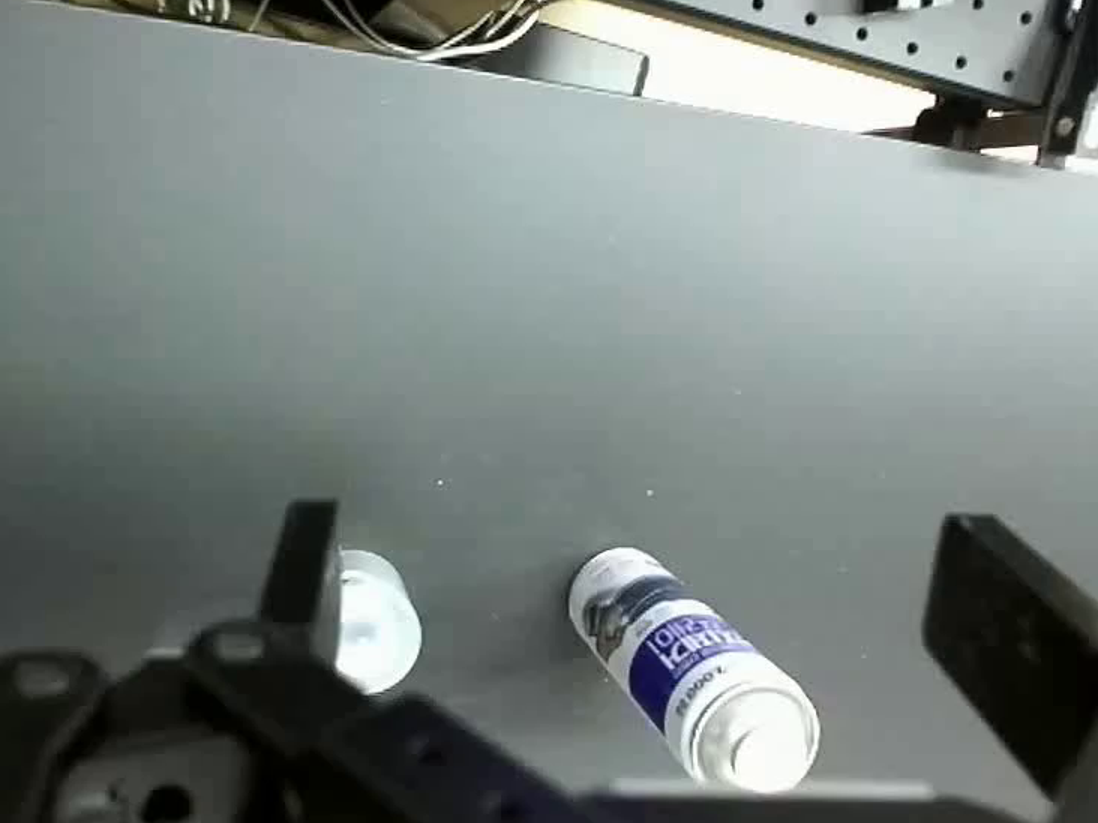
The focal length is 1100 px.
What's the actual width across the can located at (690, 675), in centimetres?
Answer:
5.9 cm
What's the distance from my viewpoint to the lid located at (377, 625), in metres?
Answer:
0.540 m
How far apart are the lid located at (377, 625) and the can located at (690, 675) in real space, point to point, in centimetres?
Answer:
15.1 cm
